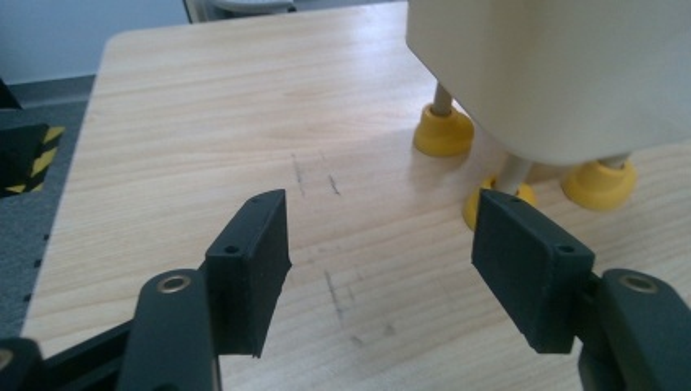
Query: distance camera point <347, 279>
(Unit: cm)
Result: 19.0 centimetres
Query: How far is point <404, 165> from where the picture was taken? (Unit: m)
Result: 0.251 metres
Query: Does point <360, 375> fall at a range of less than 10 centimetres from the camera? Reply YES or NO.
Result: NO
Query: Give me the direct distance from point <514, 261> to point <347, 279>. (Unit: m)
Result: 0.116 metres
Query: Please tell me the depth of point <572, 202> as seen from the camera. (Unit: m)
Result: 0.230 metres
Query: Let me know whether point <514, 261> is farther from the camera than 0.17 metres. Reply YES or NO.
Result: NO
